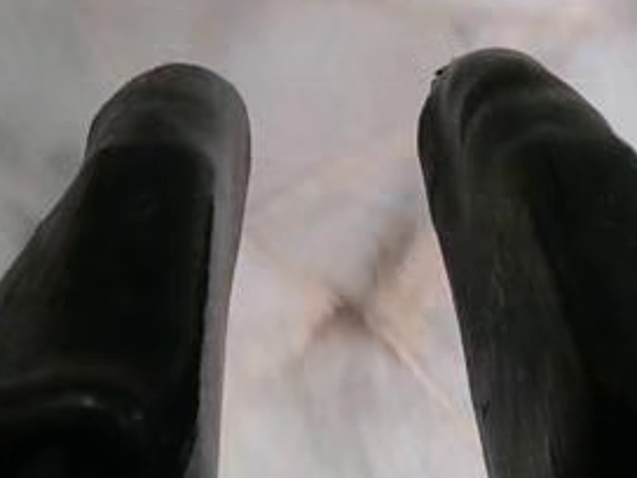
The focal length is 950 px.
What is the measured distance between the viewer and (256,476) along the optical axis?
66.7 centimetres

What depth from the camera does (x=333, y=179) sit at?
26.11 inches

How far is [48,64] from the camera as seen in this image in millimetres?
632

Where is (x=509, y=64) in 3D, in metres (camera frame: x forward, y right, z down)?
(0.094, 0.019, -0.017)

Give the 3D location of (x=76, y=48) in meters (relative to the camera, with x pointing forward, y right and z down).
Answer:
(0.634, -0.163, -0.130)

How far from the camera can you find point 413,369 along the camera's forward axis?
2.206 feet

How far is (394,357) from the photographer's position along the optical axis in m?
0.670

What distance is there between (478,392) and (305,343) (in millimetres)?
566

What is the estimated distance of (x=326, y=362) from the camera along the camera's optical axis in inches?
26.18

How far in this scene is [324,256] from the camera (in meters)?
0.660

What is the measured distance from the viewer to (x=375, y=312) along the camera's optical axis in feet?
2.187

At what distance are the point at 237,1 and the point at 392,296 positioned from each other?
231mm

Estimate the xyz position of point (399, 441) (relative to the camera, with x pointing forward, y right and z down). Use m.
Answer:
(0.675, 0.057, 0.141)

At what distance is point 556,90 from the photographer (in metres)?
0.088

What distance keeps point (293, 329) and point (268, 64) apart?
184 mm
